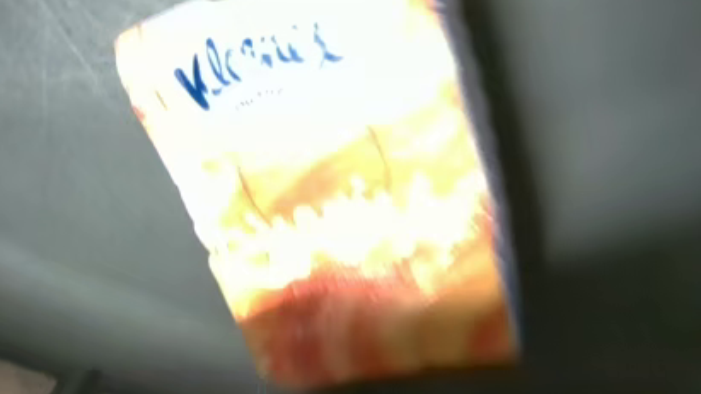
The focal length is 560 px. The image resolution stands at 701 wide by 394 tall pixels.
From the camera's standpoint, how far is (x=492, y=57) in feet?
0.34

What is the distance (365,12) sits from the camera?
0.09 meters

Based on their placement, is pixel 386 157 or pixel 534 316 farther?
pixel 534 316

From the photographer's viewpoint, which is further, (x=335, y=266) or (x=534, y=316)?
(x=534, y=316)

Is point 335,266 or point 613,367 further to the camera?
point 613,367

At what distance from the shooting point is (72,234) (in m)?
0.12

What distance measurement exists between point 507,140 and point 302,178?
0.136 feet

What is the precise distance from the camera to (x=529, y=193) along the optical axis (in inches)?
4.38

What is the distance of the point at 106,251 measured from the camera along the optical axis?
124 mm

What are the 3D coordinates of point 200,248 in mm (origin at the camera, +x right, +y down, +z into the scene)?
(-33, 11, 122)

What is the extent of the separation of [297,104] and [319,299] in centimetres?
3.5

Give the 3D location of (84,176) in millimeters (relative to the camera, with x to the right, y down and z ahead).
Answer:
(-57, -4, 120)

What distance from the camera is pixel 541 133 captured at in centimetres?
10.7

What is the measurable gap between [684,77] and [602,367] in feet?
0.21

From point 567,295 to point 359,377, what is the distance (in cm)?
4.9

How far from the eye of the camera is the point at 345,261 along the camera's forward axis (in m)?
0.10

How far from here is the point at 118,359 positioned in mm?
129

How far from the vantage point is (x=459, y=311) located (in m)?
0.10

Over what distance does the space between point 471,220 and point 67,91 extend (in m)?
0.08

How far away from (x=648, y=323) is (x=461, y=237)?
0.183 feet

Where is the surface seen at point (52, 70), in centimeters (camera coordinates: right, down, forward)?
(-6.0, -2.5, 11.4)
